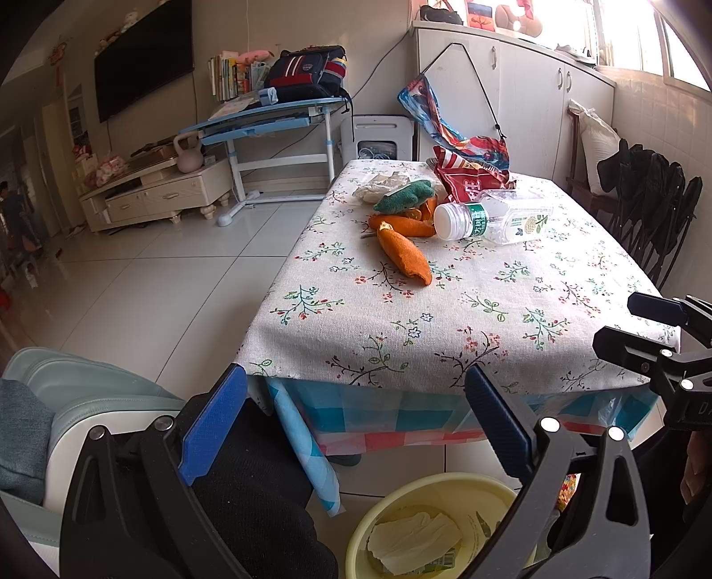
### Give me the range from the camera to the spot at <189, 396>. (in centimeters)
61.3 cm

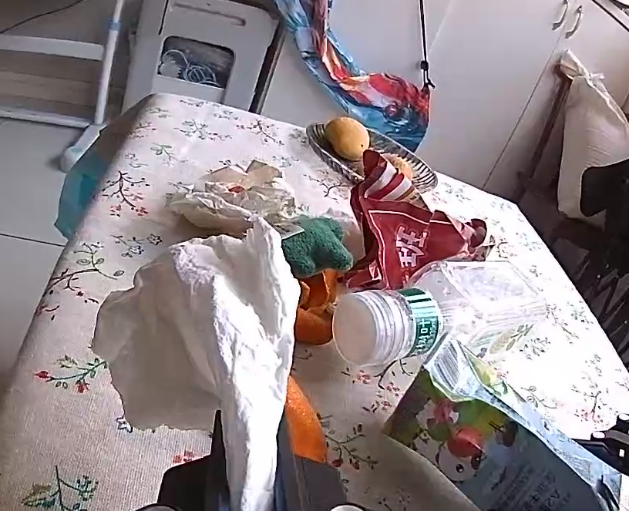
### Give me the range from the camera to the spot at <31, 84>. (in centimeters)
129.7 cm

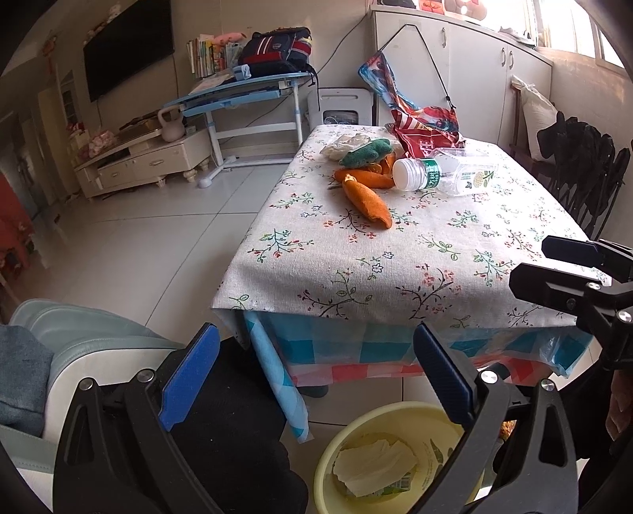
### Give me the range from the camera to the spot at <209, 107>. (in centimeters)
101.3 cm

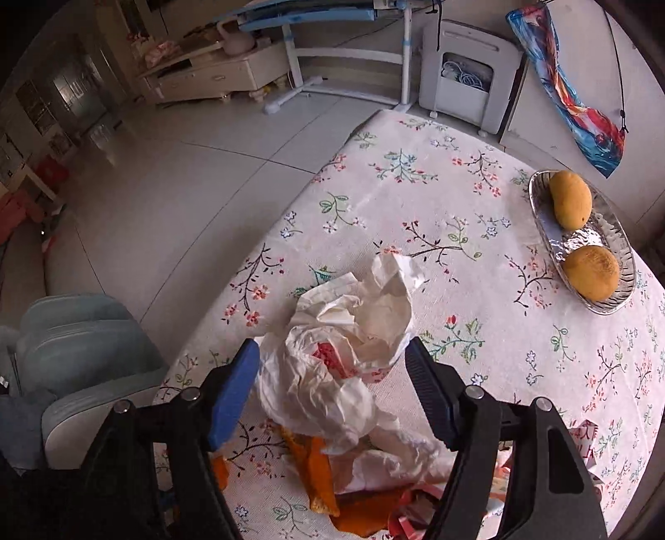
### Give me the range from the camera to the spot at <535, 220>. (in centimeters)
15.9 cm

